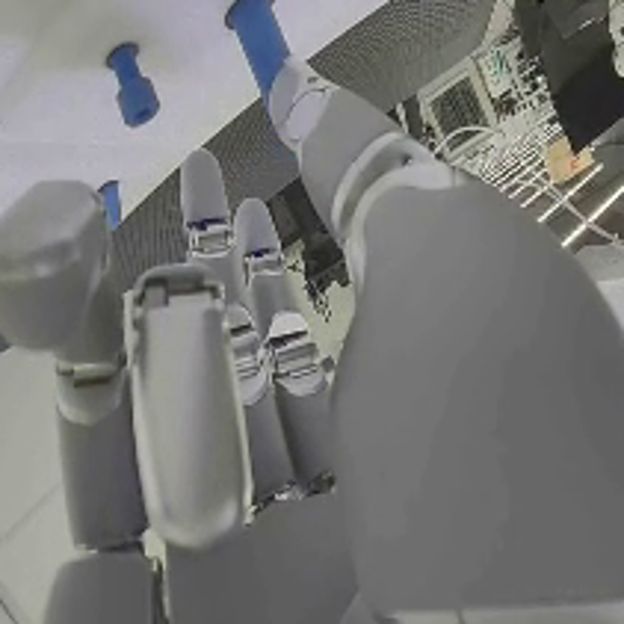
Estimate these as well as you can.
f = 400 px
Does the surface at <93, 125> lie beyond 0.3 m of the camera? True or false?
false

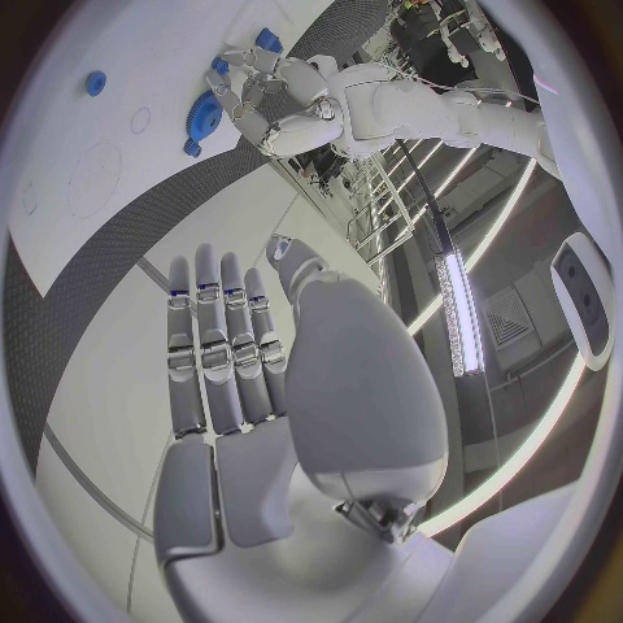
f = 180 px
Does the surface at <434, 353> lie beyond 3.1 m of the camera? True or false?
false

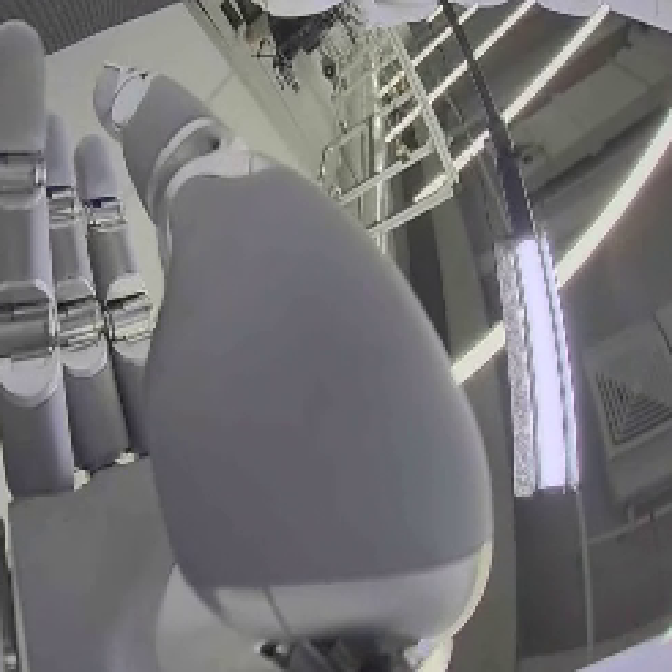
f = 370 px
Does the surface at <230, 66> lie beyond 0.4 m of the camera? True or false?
true

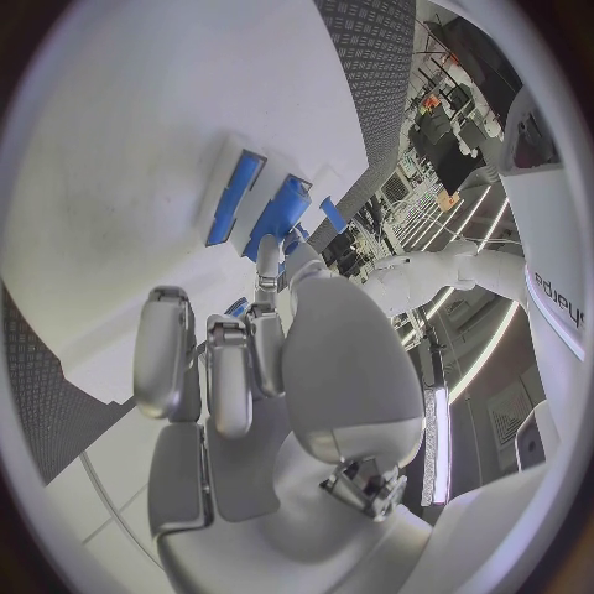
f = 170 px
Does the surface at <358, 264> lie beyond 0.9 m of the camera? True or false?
true

